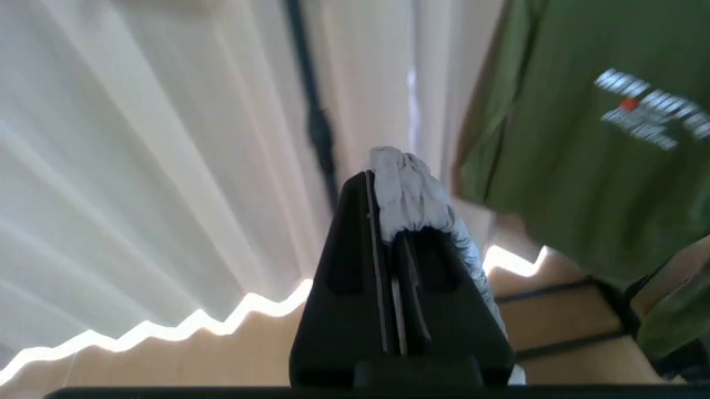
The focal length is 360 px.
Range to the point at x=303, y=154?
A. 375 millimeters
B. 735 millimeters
B
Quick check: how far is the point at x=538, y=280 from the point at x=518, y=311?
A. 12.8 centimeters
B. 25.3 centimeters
A
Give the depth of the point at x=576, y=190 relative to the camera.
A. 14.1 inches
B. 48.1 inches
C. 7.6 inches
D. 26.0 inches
D
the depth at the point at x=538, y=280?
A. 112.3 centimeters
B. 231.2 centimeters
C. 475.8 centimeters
A
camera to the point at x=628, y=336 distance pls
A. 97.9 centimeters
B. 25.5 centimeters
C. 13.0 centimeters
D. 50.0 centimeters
A
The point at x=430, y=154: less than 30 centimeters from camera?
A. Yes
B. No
B
